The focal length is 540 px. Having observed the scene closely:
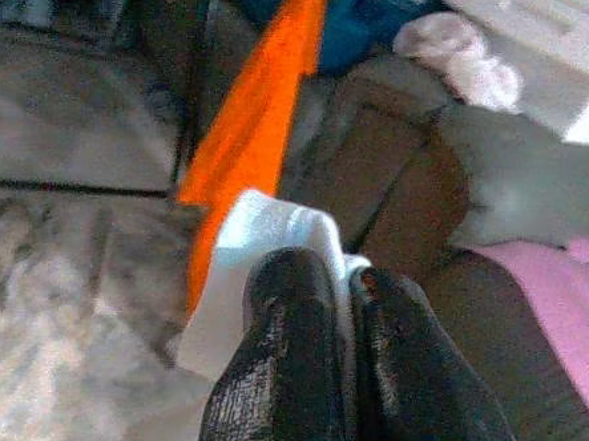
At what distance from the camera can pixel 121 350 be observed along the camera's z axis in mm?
842

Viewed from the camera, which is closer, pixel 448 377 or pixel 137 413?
pixel 448 377

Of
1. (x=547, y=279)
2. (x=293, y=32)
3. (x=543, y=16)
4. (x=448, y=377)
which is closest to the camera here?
(x=448, y=377)

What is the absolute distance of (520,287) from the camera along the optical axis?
0.68m

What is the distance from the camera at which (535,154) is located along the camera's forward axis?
0.83 meters

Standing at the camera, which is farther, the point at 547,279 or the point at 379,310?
the point at 547,279

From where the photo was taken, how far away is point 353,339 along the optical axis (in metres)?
0.08

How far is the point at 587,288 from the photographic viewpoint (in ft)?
2.61

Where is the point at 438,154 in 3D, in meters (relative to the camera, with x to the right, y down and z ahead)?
(0.218, -0.099, 0.821)

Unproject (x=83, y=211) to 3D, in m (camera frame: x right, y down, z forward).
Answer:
(-0.409, -0.016, 1.037)

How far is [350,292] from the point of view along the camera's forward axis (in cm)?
8.8

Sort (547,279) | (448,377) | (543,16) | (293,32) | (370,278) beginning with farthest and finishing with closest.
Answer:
1. (543,16)
2. (547,279)
3. (293,32)
4. (370,278)
5. (448,377)

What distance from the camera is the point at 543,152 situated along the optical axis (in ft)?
2.77

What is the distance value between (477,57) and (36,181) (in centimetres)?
79.9

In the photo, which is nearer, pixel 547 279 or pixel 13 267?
pixel 547 279

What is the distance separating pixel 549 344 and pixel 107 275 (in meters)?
0.71

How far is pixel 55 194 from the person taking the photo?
104.4 cm

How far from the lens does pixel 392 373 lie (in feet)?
0.21

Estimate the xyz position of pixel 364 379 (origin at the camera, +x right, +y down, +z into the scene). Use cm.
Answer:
(0.9, 2.1, 6.8)

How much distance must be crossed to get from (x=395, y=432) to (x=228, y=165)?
1.782ft

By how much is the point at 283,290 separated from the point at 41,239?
97.2 cm

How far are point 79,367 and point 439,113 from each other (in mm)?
672

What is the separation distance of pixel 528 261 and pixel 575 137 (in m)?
0.31
